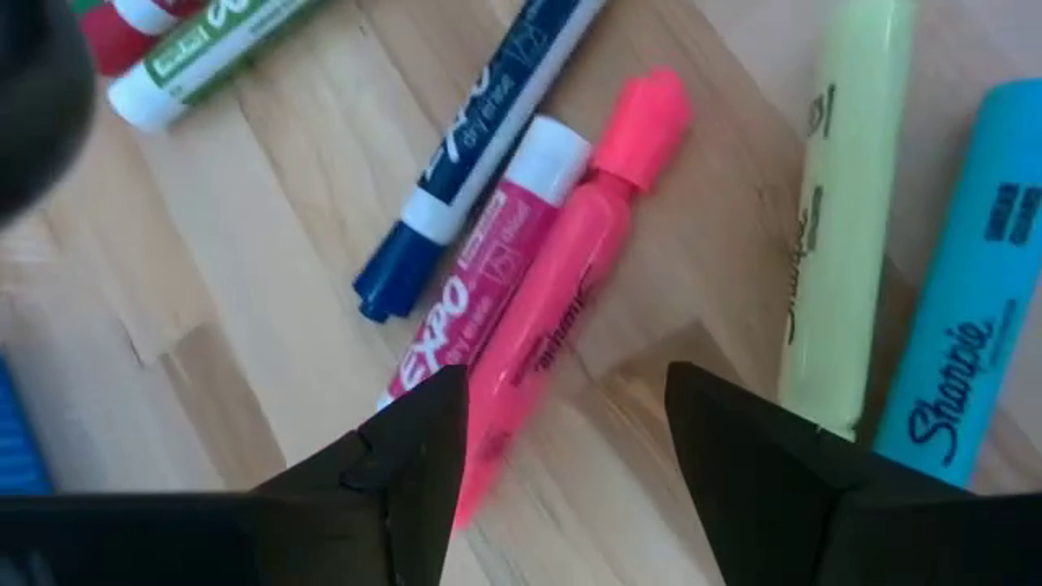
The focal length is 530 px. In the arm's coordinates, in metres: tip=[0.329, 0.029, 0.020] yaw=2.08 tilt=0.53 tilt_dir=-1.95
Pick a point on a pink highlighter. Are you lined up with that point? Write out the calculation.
Pink highlighter: pixel (570, 277)
Spot straight below the gripper: (606, 376)
Offset right in the image ≈ -0.006 m
Offset up in the image ≈ 0.025 m
Image right, in the arm's axes = (cos(yaw), sin(yaw)) = (cos(2.08), sin(2.08)) = (-0.487, 0.873)
Image up, in the arm's axes = (-sin(yaw), cos(yaw)) = (-0.873, -0.487)
Move = offset right * image right + offset up * image up = -0.006 * (-0.487, 0.873) + 0.025 * (-0.873, -0.487) = (-0.019, -0.017) m
Goal = tip + move = (0.329, 0.029) + (-0.019, -0.017) = (0.310, 0.012) m
Distance to move = sqrt((-0.019)^2 + (-0.017)^2) = 0.025 m
Lined up (within 0.02 m)? 0.025 >= 0.02, so no
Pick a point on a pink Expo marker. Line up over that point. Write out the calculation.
Pink Expo marker: pixel (490, 262)
Spot straight below the gripper: (606, 376)
Offset right in the image ≈ -0.026 m
Offset up in the image ≈ 0.029 m
Image right, in the arm's axes = (cos(yaw), sin(yaw)) = (cos(2.08), sin(2.08)) = (-0.487, 0.873)
Image up, in the arm's axes = (-sin(yaw), cos(yaw)) = (-0.873, -0.487)
Move = offset right * image right + offset up * image up = -0.026 * (-0.487, 0.873) + 0.029 * (-0.873, -0.487) = (-0.013, -0.037) m
Goal = tip + move = (0.329, 0.029) + (-0.013, -0.037) = (0.316, -0.008) m
Distance to move = sqrt((-0.013)^2 + (-0.037)^2) = 0.039 m
Lined up before moving (within 0.02 m)? 0.039 >= 0.02, so no
